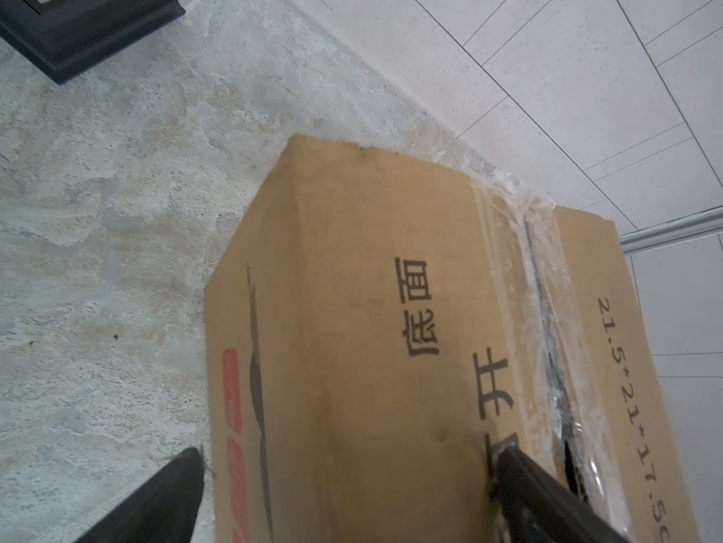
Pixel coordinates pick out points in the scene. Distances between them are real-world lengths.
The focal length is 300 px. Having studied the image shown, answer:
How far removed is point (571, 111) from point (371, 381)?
0.537 m

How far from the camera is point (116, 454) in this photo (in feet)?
0.558

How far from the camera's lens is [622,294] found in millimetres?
169

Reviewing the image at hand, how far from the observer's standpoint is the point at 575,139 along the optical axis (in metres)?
0.493

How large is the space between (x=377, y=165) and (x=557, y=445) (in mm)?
109

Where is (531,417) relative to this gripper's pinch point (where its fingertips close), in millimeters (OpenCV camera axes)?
(62, -10, 10)

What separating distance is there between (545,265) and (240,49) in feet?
1.043

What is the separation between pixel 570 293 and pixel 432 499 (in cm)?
10.8

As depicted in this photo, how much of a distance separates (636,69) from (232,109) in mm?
476

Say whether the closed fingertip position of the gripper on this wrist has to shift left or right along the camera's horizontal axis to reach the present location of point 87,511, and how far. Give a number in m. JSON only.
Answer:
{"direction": "left", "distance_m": 0.151}

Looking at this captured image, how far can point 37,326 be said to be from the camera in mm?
165

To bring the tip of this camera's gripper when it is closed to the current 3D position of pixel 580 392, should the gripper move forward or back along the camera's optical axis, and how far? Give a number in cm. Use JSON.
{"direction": "forward", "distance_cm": 3.1}

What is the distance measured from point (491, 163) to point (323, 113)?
341mm

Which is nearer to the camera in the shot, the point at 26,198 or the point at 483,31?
the point at 26,198

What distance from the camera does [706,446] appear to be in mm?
508

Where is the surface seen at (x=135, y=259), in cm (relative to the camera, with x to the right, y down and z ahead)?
(-15.6, -0.8, 20.2)

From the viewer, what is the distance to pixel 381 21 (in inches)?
14.95

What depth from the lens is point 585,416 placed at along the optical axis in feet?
0.393

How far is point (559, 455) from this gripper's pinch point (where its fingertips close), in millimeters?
76

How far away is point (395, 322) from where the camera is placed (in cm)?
8.0

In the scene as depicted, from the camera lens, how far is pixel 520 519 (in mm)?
78

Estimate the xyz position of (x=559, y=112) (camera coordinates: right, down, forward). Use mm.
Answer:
(281, -210, 457)

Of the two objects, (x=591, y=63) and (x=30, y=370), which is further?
(x=591, y=63)

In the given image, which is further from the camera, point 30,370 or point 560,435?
point 30,370

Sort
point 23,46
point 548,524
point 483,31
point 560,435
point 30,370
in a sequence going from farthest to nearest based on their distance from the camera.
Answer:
1. point 483,31
2. point 23,46
3. point 30,370
4. point 560,435
5. point 548,524

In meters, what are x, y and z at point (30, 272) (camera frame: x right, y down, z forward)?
(-0.197, 0.000, 0.170)

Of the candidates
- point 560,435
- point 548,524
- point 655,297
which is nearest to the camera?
point 548,524
